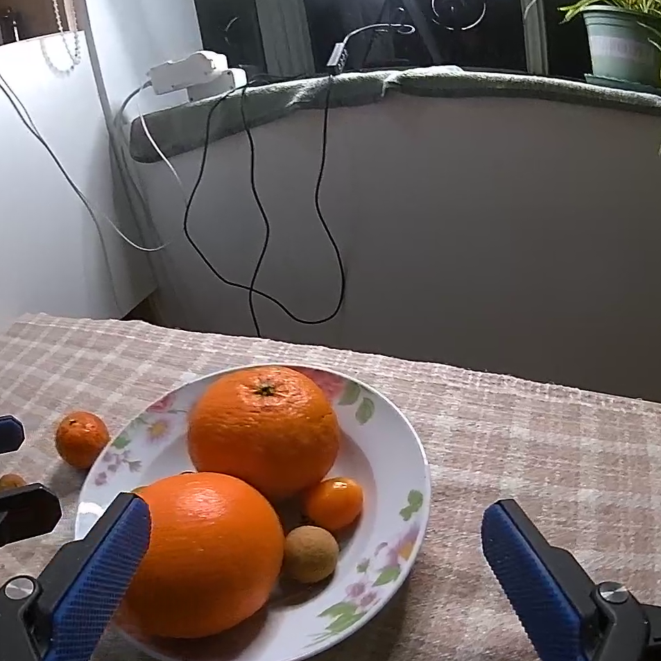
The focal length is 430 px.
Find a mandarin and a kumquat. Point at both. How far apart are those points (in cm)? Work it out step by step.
Mandarin: at (82, 438), depth ≈ 24.6 cm
Kumquat: at (335, 503), depth ≈ 19.1 cm
Offset in the image plane ≈ 16.1 cm
Depth offset = 24.6 − 19.1 = 5.5 cm
Straight-line distance = √(offset in the image plane² + depth offset²) = √(16.1² + 5.5²) = 17.0 cm
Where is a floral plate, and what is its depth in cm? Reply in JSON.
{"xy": [408, 444], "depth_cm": 20.2}
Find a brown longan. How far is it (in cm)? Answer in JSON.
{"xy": [311, 555], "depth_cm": 16.9}
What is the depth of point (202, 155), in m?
0.534
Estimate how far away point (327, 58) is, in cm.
104.4
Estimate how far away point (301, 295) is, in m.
0.640
